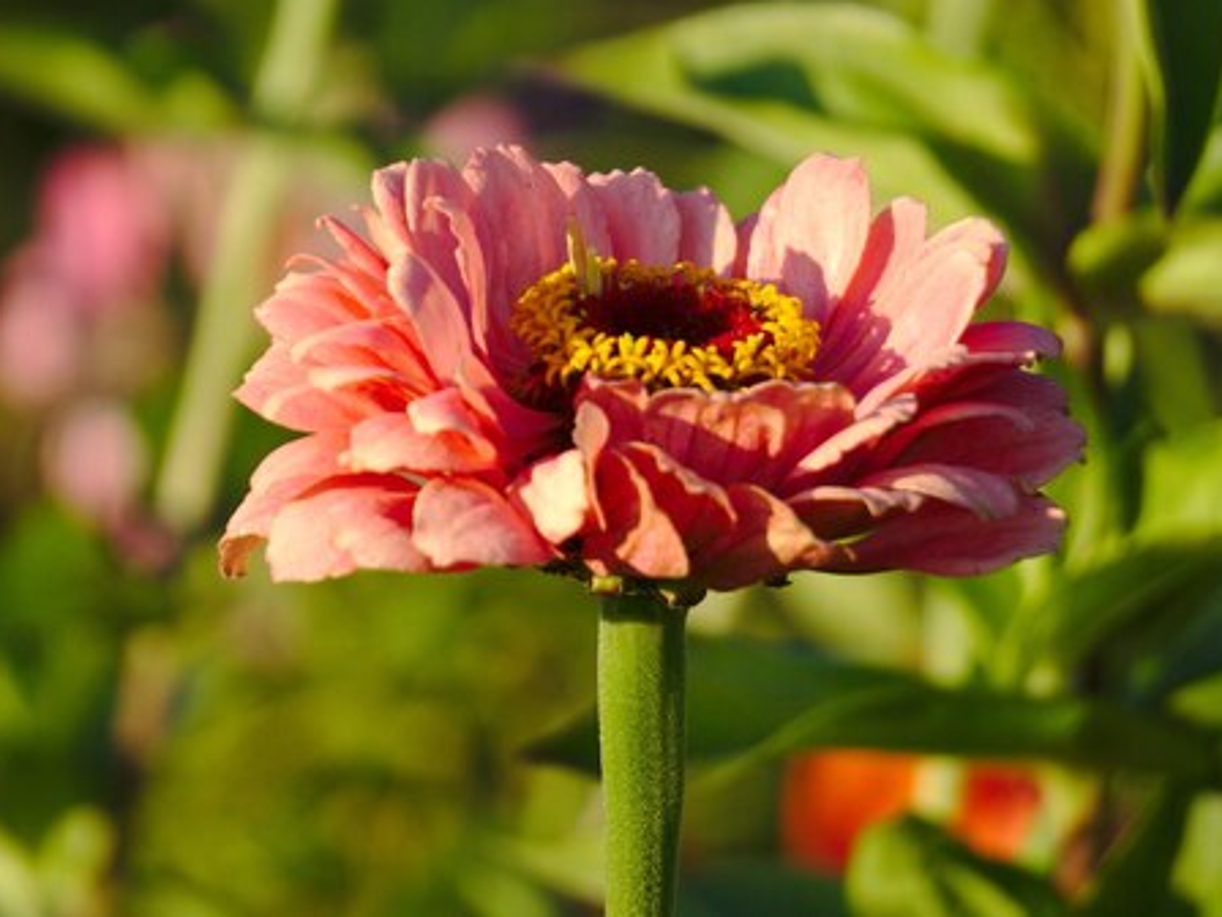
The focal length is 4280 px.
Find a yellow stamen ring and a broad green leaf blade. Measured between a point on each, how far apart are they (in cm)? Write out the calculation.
Yellow stamen ring: at (653, 353), depth ~ 34.9 cm
Broad green leaf blade: at (857, 105), depth ~ 45.0 cm
Gap across the image ~ 3.3 cm
Depth gap = 45.0 - 34.9 = 10.1 cm
Straight-line distance = sqrt(gap across the image**2 + depth gap**2) = sqrt(3.3**2 + 10.1**2) = 10.6 cm
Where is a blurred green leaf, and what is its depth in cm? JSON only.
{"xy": [890, 719], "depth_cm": 41.0}
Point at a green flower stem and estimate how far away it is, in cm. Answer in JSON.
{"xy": [265, 154], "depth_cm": 58.0}
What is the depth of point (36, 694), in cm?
55.7
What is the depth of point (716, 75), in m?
0.453
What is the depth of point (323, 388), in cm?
34.1
